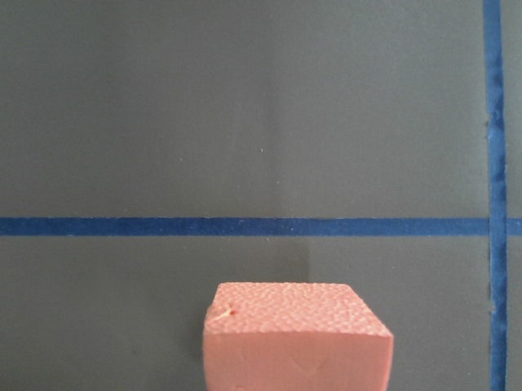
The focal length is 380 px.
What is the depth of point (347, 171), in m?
0.21
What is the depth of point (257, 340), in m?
0.12
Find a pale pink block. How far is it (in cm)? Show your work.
Pixel: (289, 336)
Endpoints: (203, 336), (392, 336)
Apparent size = 392 − 203 = 189 px
Physical size ≈ 6.1 cm
Distance = focal length × physical size ÷ apparent size = 380 × 6.1 ÷ 189 = 12.3 cm
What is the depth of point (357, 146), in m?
0.21
